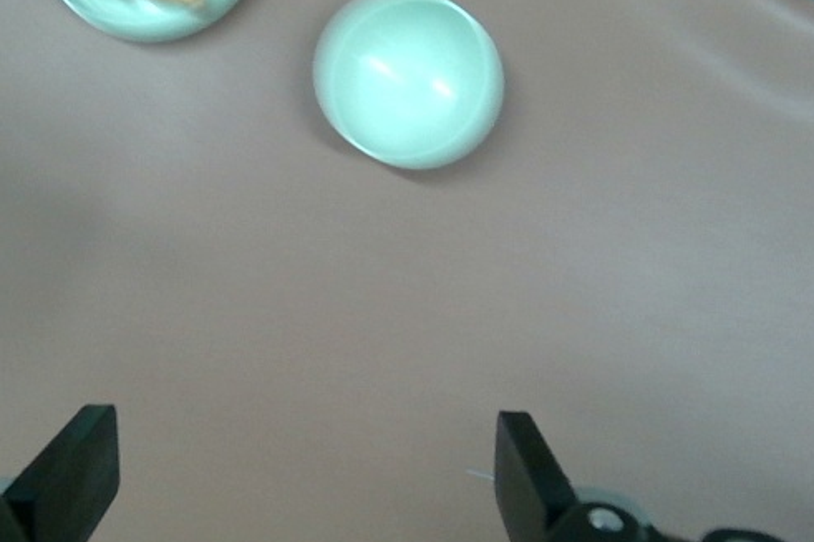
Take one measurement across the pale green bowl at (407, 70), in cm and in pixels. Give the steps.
Real span: about 13.5 cm
Edge pixels: (346, 139), (469, 16)
Span in pixels = sqrt((469 - 346)^2 + (139 - 16)^2) = 174 px
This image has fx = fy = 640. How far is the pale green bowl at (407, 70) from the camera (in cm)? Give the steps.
Depth = focal length * real span / span in pixels = 640 * 13.5 / 174 = 49.7 cm
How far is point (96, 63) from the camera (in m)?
0.568
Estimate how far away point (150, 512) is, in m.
0.559
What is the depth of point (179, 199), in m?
0.562
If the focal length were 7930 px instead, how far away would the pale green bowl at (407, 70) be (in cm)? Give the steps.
Depth = focal length * real span / span in pixels = 7930 * 13.5 / 174 = 615.3 cm
